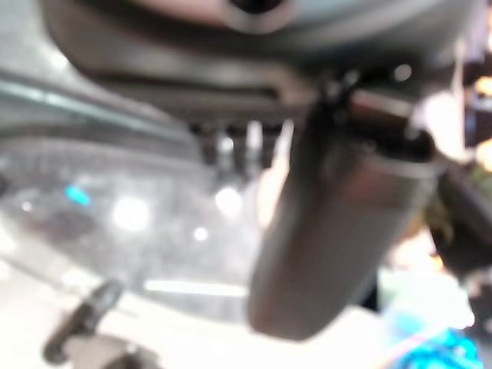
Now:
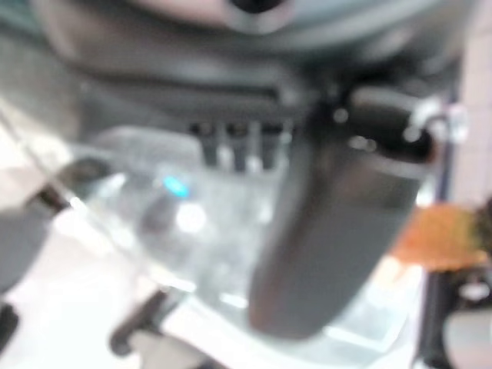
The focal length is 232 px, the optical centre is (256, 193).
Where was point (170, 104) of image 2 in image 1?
on the gripper
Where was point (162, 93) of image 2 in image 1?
on the gripper
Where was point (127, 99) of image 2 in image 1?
on the gripper
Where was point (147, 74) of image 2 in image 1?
on the gripper
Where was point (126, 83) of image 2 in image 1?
on the gripper
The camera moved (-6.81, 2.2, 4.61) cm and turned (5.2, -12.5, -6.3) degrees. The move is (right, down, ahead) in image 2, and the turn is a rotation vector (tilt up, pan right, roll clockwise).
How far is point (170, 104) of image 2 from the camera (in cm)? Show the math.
Match in image 1: it moves with the camera, so can't triangulate
Depth ≈ 6.6 cm
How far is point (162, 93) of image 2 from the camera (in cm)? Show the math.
Match in image 1: it moves with the camera, so can't triangulate
Depth ≈ 6.0 cm
